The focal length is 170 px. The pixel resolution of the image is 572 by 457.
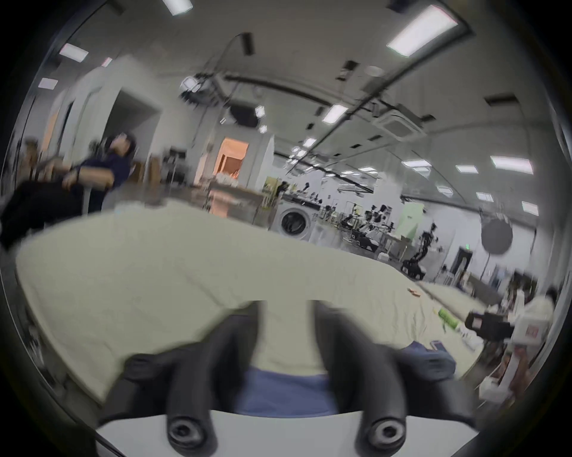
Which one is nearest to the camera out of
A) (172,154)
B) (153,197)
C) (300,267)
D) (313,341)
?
(313,341)

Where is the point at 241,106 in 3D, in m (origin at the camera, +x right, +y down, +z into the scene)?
(-1.565, -4.252, 4.737)

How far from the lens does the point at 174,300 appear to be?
1.004 ft

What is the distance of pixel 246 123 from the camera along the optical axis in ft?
19.471

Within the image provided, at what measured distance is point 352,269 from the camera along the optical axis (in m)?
0.953

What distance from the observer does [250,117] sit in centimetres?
535.6

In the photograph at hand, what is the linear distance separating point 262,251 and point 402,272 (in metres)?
4.513

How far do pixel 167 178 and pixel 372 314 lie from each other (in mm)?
6559

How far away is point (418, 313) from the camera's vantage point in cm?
59.7

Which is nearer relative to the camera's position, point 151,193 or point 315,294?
point 315,294

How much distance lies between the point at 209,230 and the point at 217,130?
7287mm

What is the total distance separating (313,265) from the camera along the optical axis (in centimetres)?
83.1

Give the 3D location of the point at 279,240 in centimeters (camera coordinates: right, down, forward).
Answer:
(-4.3, 7.4, 104.0)

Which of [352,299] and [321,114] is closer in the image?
[352,299]

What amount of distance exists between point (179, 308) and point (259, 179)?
24.013 ft

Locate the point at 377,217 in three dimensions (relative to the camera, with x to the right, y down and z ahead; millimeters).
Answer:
(2945, -364, 4939)

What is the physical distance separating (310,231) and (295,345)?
85.17 inches

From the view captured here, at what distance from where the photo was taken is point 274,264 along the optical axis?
27.36 inches

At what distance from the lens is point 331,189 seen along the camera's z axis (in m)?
8.445

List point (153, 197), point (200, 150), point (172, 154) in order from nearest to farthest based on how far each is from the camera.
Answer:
1. point (153, 197)
2. point (172, 154)
3. point (200, 150)

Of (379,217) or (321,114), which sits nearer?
(379,217)

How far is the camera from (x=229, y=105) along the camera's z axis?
15.491ft

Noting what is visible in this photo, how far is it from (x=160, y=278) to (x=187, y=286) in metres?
0.077
